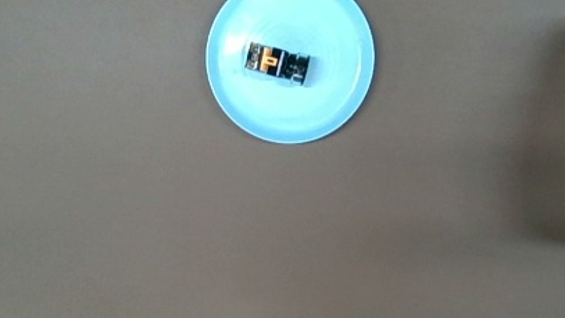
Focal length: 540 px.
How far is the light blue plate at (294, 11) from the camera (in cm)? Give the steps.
True span ≈ 18.6 cm
Edges: (206, 57), (374, 57)
Span in pixels = 374 − 206 = 168 px
Distance from the camera = focal length × true span / span in pixels = 540 × 18.6 / 168 = 59.8 cm
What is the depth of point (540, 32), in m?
0.586
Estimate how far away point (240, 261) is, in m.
0.658
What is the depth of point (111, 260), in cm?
66.8
